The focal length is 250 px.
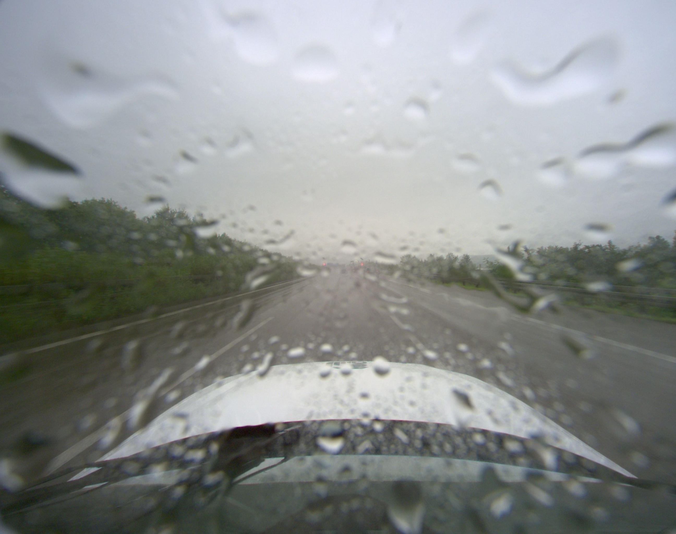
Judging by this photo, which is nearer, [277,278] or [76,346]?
[76,346]

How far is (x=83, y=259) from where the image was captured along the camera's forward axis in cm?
696

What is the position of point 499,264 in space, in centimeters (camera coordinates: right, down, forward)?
(1355, -9, 2191)

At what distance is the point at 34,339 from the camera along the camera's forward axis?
555cm

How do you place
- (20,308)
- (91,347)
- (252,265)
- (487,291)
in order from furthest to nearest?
1. (252,265)
2. (487,291)
3. (91,347)
4. (20,308)

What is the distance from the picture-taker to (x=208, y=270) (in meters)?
13.2

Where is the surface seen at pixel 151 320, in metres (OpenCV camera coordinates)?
(-5.80, 1.64, 7.67)

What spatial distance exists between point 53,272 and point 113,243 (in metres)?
34.4

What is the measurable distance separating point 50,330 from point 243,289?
11.1m

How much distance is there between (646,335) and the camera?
5.46 meters

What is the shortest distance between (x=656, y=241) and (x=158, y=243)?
73.6 m

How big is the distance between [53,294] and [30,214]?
28.2m

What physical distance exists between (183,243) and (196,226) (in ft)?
12.9

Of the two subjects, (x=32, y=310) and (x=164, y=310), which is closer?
(x=32, y=310)

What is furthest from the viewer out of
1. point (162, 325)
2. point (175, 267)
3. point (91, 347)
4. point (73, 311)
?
point (175, 267)

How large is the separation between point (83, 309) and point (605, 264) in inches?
1081

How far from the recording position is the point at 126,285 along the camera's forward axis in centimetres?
884

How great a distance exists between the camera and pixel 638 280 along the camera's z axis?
1507cm

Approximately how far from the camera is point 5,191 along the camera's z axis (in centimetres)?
2567

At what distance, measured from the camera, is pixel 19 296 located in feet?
18.7

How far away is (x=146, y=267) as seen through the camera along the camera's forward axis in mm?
9403

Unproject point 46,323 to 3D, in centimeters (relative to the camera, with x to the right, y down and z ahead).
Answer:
(-696, 135, 593)

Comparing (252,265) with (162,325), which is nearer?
(162,325)
